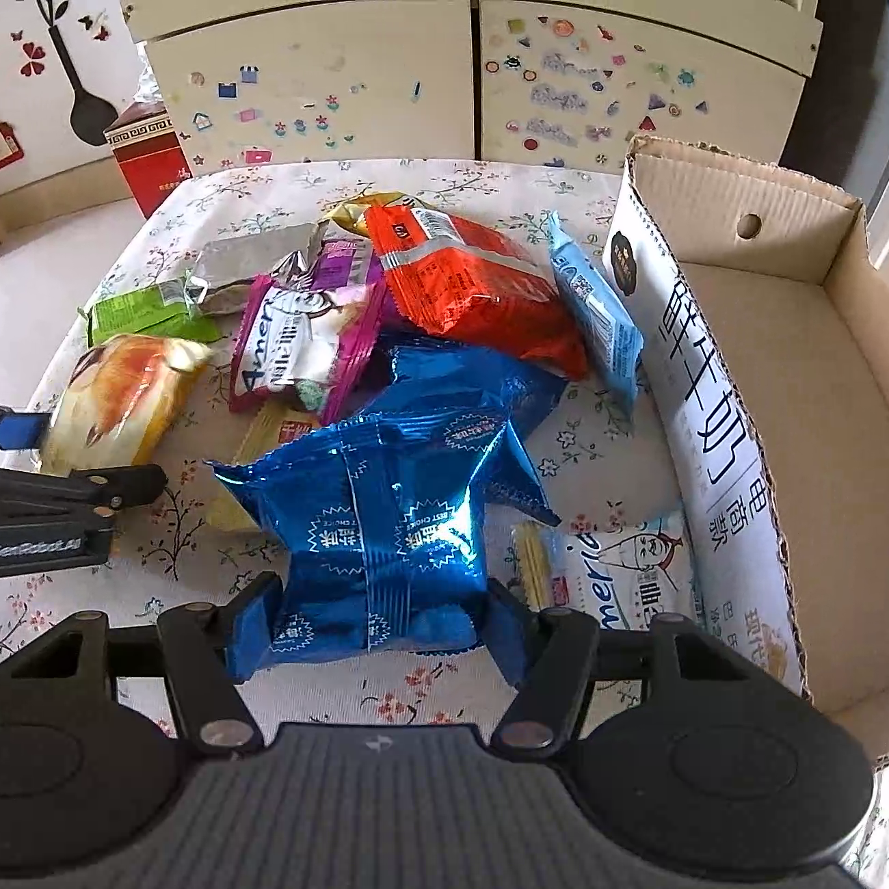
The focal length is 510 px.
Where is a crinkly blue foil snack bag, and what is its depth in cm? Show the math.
Location: (376, 501)
Opposite edges: (358, 417), (391, 647)
Size in the image = sqrt((391 - 358)^2 + (647 - 417)^2) = 232 px
Physical size: about 6.0 cm
Distance from the camera = focal length * physical size / size in the image = 510 * 6.0 / 232 = 13.2 cm
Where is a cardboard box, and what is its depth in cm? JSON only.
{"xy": [794, 377], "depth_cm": 21.5}
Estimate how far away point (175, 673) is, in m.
0.070
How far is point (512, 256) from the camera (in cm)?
23.8
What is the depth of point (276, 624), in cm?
12.4
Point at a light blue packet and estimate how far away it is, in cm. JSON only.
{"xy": [615, 340], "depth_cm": 18.2}
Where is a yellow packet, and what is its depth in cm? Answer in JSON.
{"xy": [277, 424], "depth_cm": 22.4}
